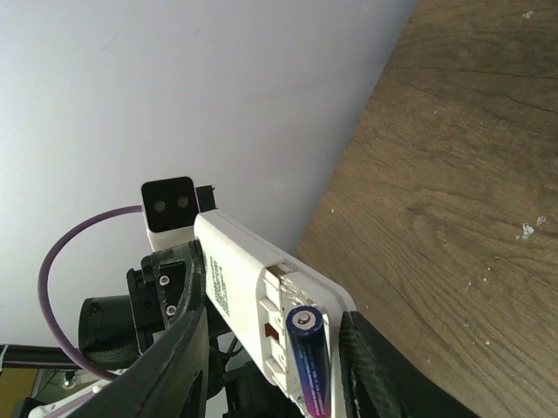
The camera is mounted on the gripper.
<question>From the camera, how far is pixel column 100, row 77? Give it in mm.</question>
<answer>Pixel column 100, row 77 appears at a camera distance of 515 mm.</answer>
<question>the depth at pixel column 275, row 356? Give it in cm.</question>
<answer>The estimated depth of pixel column 275, row 356 from the camera is 13.2 cm.</answer>
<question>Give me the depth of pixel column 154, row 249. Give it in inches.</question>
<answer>The z-distance from the camera to pixel column 154, row 249 is 10.8 in.</answer>
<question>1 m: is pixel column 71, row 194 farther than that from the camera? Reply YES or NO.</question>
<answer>NO</answer>
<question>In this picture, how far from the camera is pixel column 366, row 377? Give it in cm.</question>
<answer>Seen from the camera, pixel column 366, row 377 lies at a depth of 7.4 cm.</answer>
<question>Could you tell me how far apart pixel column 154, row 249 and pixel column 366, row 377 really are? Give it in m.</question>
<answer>A straight line from pixel column 154, row 249 to pixel column 366, row 377 would be 0.234 m long.</answer>
